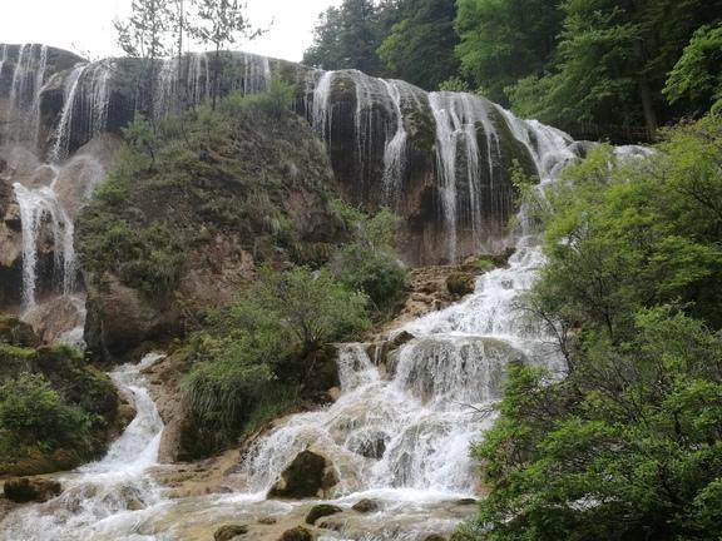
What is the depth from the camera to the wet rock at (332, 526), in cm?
743.6
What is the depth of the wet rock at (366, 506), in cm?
810.9
